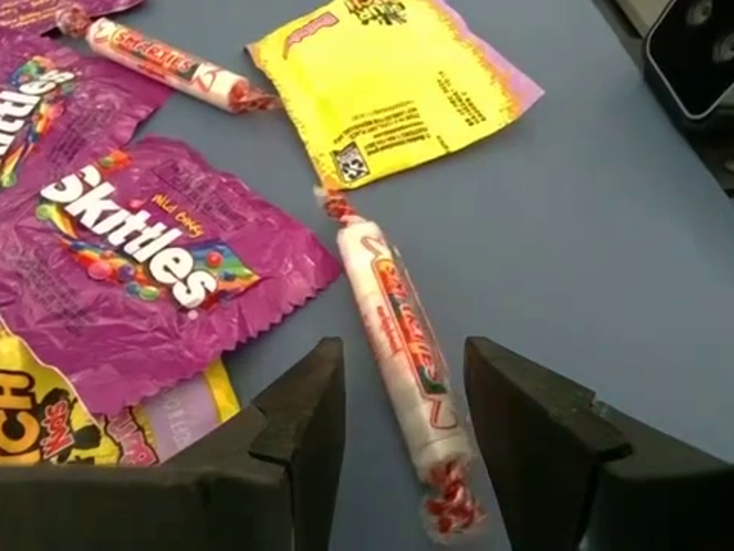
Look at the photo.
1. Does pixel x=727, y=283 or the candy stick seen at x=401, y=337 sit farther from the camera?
Pixel x=727, y=283
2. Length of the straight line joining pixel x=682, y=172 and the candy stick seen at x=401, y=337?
About 4.6 in
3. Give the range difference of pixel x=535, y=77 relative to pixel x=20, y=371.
About 3.3 in
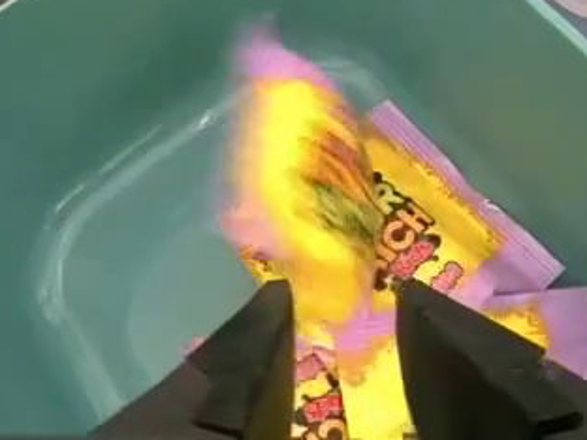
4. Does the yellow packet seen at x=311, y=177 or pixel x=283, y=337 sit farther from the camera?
The yellow packet seen at x=311, y=177
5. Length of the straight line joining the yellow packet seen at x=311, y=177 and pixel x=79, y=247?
About 3.8 in
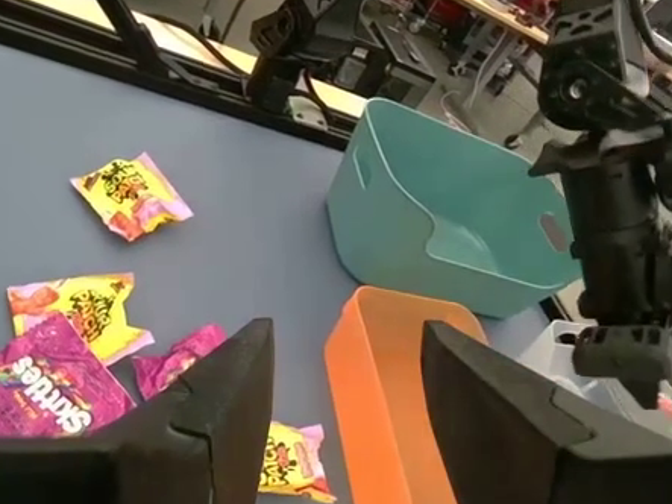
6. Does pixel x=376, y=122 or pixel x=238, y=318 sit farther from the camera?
Pixel x=376, y=122
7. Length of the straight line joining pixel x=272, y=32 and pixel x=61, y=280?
About 14.1 in
